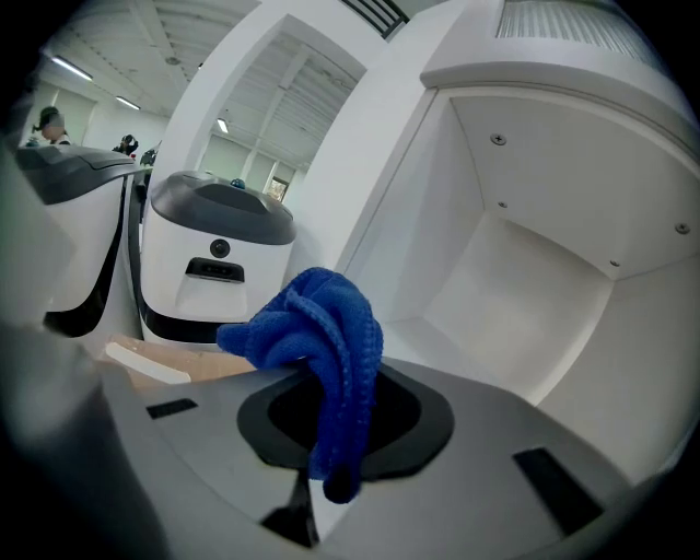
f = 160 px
Camera distance of the spot at 260,237 (cm)? No need to be exact. Just the number. 44
Which one is closer to the lens, the spot at 464,196 or the spot at 350,342, in this image? spot at 350,342
Locate the cloth with one point. Answer 'unknown' if you can't see it. 312,328
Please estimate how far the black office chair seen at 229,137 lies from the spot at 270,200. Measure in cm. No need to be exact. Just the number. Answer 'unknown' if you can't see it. unknown
